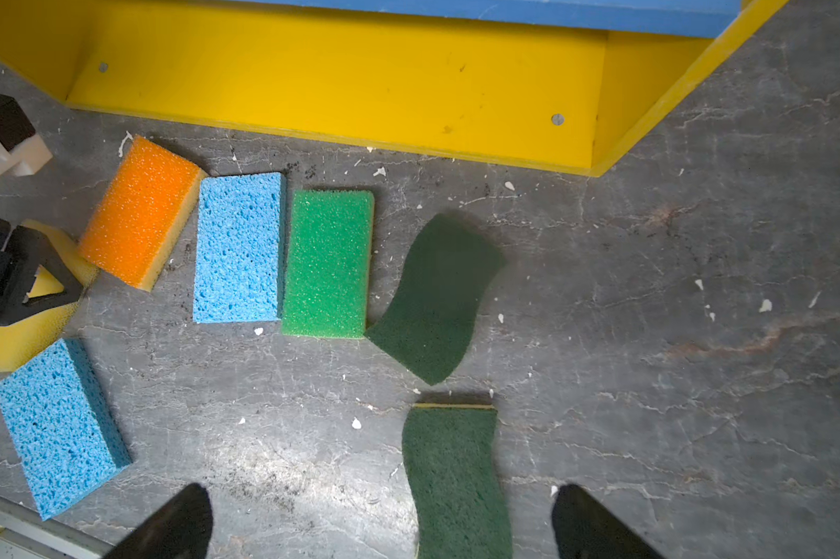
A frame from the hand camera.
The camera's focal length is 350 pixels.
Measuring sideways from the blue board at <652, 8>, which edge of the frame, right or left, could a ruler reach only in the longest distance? Left
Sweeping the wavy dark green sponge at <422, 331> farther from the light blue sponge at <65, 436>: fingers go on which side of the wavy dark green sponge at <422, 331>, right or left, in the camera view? Left
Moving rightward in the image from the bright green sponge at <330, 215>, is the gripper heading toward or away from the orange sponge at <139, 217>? Away from
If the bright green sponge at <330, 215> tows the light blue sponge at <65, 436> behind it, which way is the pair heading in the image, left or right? Right
